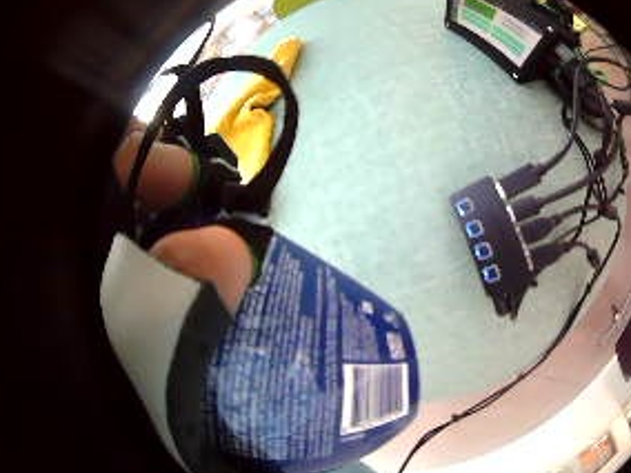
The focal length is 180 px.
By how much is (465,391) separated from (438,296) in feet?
0.523

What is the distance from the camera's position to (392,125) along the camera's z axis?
141mm

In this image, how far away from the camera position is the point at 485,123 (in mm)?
86

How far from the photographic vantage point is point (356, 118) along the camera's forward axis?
0.524 feet

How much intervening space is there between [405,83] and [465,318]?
248mm

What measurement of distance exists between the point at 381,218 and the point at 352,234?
0.107 feet

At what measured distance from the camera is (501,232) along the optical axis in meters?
0.074

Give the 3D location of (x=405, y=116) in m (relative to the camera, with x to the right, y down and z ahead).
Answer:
(0.073, -0.116, 0.133)

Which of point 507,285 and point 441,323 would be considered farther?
point 441,323

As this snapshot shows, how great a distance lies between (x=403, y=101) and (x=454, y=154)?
0.076 meters

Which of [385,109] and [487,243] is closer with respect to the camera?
[487,243]

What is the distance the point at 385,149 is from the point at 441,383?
281 millimetres

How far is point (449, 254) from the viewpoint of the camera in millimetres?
124

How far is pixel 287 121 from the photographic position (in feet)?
0.683

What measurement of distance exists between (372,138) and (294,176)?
0.096 meters

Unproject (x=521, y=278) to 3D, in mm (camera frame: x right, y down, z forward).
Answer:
(131, 29, 61)

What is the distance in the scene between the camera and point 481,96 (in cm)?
8.2

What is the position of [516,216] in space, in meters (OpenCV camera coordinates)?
(0.126, -0.016, 0.065)

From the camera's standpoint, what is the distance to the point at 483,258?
8.7 cm

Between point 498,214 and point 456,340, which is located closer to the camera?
point 498,214

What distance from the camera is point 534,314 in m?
0.067
